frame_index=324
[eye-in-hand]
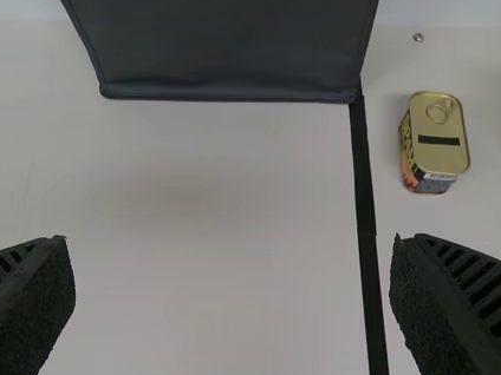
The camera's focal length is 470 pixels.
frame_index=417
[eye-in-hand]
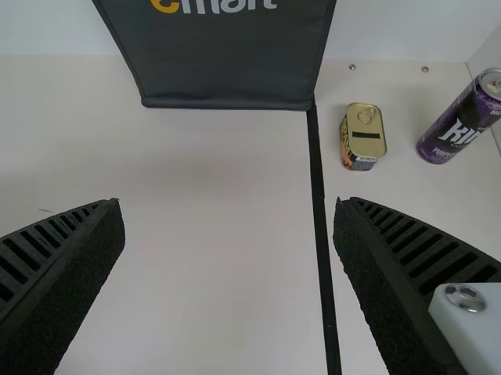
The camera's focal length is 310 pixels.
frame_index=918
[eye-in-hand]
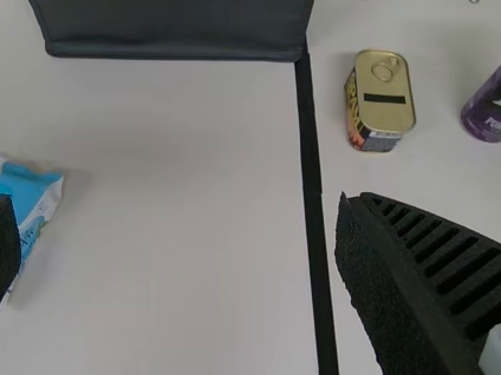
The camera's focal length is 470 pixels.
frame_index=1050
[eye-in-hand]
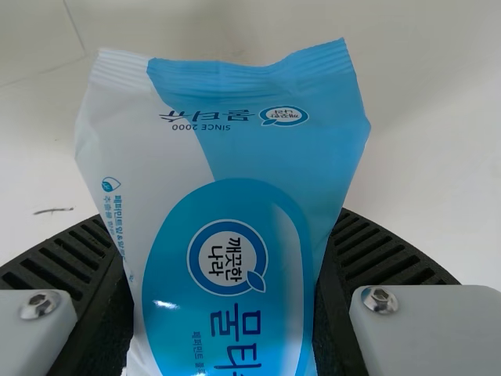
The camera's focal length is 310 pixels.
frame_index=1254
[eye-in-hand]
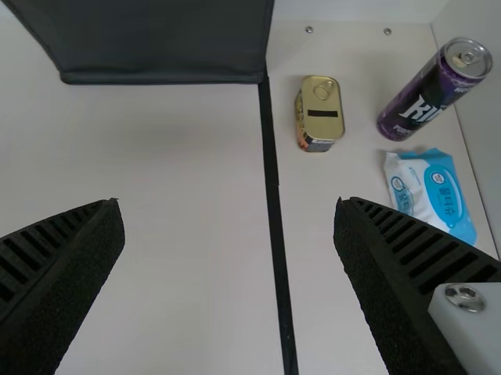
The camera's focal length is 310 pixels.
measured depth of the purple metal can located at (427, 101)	373 mm
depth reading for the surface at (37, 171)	408 mm
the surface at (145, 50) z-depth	404 mm
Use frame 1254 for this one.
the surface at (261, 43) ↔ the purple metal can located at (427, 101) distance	222 mm
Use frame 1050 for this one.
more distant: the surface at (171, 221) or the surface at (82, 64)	the surface at (82, 64)
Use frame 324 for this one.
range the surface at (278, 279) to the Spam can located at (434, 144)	208 mm
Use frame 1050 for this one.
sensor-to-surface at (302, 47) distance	148 mm
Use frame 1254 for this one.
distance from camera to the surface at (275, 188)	431 mm
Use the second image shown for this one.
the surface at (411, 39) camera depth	564 mm
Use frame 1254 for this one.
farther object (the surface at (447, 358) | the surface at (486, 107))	the surface at (486, 107)
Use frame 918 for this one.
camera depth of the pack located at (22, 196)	400 mm
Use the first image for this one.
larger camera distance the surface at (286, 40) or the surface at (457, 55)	the surface at (457, 55)
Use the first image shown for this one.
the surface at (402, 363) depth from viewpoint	407 mm
